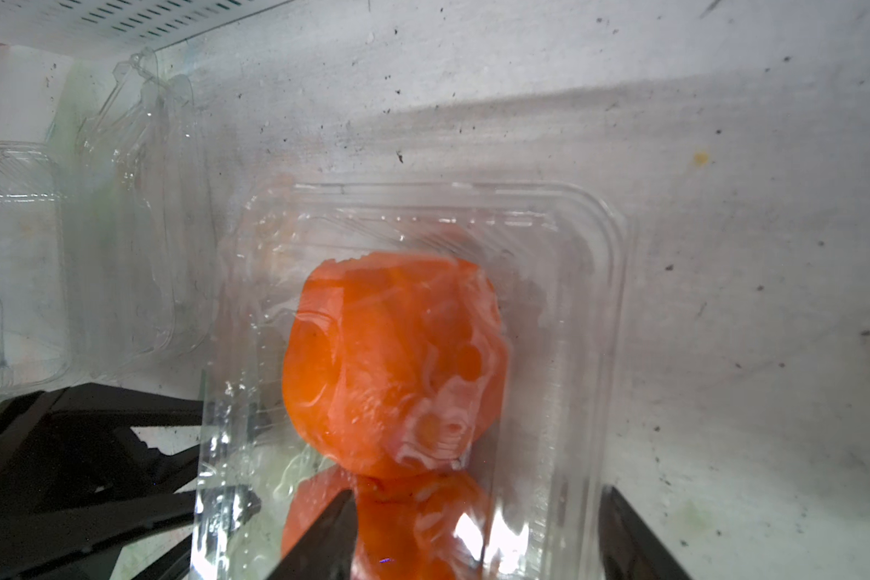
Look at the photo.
Q: How would you describe where the orange fruit @ (398, 353) is, relative to the fingers, on all three gripper axes? A rough figure will do. Say it as you would aloud.
A: two centimetres left, two centimetres up, three centimetres forward
Q: Which way is the white basket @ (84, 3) from the gripper, left or right?
A: left
Q: Where along the depth axis is the white basket, counting from the camera? A rough figure will do. Say it as you would aloud.
A: twenty-two centimetres
Q: How far vertically does the white basket sit from the gripper's forward line, in the gripper's own frame? A rough figure will do. Say it as you would aloud.
A: thirteen centimetres up
